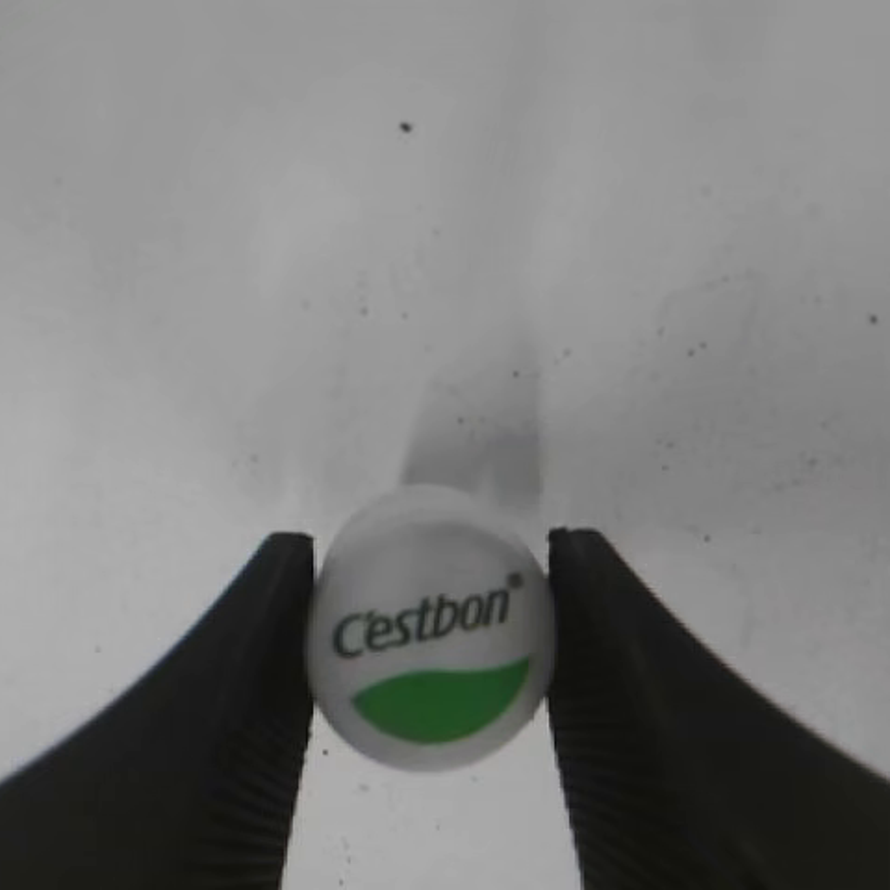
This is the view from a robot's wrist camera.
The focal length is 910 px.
Question: Grasp planning: width of the white cap located at <431, 633>? Reply in plain English.
Answer: Width-wise, the white cap located at <431, 633> comes in at 2.8 cm.

Question: What distance separates the white cap located at <431, 633> from the camera? Reply in plain English.
Answer: The photo places the white cap located at <431, 633> at a depth of 10.4 cm.

